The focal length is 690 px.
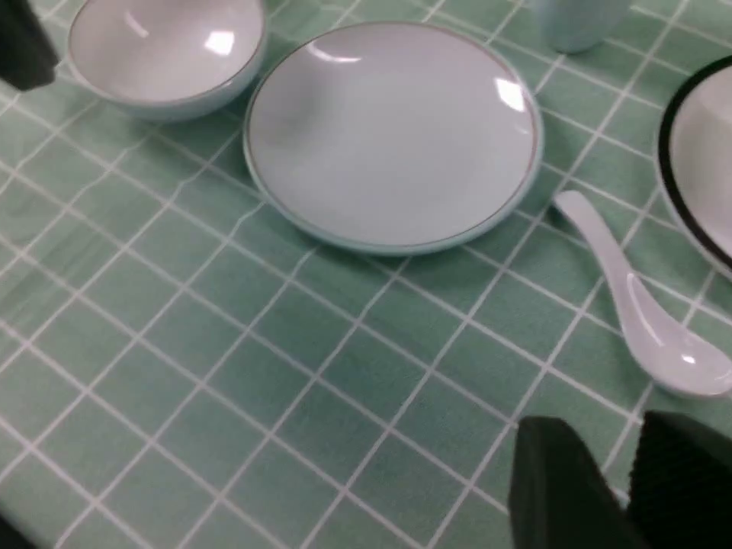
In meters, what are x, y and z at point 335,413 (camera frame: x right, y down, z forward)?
(-0.016, 0.074, 0.365)

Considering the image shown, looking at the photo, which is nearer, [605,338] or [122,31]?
[605,338]

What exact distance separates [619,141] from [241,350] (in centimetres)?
27.1

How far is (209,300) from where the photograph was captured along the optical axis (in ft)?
1.30

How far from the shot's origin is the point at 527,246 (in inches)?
16.22

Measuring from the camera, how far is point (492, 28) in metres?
0.50

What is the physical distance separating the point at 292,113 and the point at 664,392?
276mm

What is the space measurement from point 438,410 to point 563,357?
0.245 ft

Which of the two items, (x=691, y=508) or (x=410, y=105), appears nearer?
(x=691, y=508)

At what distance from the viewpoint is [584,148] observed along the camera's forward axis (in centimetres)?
44.5

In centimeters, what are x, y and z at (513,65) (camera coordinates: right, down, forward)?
(10.1, -14.3, 48.0)

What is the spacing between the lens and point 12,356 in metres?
0.38

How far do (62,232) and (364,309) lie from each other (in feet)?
0.63

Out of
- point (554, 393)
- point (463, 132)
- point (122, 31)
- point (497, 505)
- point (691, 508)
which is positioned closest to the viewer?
point (691, 508)

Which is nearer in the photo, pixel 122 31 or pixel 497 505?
pixel 497 505

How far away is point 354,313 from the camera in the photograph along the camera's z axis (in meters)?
0.39

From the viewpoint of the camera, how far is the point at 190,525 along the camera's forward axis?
33.8 centimetres

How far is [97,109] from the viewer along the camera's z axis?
1.540 ft

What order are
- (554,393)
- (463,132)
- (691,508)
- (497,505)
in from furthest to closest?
(463,132), (554,393), (497,505), (691,508)

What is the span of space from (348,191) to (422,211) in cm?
4.7

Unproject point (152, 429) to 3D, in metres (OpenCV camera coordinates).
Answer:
(-0.113, 0.082, 0.362)

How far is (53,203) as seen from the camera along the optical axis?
0.43m

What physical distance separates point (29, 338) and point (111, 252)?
2.65 inches
